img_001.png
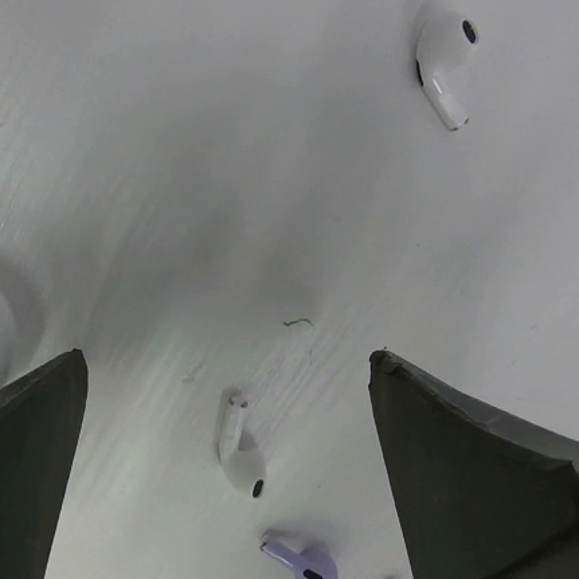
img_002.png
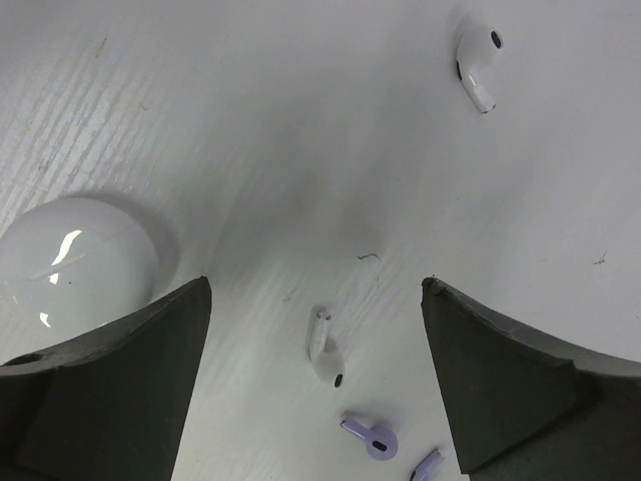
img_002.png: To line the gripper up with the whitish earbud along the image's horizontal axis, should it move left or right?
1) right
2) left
1)
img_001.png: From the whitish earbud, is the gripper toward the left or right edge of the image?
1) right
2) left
2)
